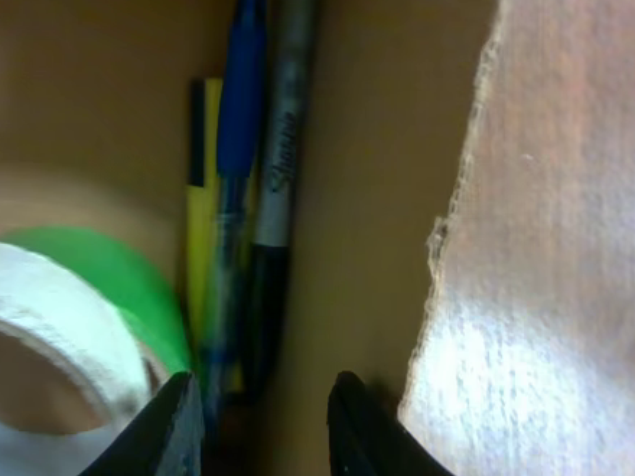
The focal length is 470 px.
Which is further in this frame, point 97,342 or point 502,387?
point 502,387

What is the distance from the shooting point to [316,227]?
0.127 m

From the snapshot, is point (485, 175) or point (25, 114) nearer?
point (25, 114)

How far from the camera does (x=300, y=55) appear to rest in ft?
0.443

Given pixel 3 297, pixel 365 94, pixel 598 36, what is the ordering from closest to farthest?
pixel 3 297, pixel 365 94, pixel 598 36

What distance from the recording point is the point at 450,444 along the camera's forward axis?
234mm

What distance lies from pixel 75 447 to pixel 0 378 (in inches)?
1.46

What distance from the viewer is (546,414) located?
247 millimetres

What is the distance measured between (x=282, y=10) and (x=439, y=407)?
7.18 inches

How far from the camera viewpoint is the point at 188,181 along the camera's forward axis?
154mm

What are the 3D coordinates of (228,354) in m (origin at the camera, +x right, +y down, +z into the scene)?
(-0.029, 0.038, 0.152)

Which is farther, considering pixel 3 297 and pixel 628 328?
pixel 628 328

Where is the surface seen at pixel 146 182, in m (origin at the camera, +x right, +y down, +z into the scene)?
(-0.058, -0.019, 0.152)

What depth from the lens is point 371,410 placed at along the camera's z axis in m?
0.076

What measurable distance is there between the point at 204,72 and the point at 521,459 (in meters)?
0.243

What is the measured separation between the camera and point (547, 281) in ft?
0.721

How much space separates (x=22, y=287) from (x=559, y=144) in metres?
0.198

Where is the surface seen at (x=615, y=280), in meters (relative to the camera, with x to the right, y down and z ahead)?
(0.139, 0.020, 0.233)

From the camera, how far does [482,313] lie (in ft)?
0.703

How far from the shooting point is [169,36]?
0.463ft

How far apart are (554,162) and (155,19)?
0.164 m

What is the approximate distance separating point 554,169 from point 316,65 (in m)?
0.121

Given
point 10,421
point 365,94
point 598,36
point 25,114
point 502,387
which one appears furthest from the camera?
point 502,387
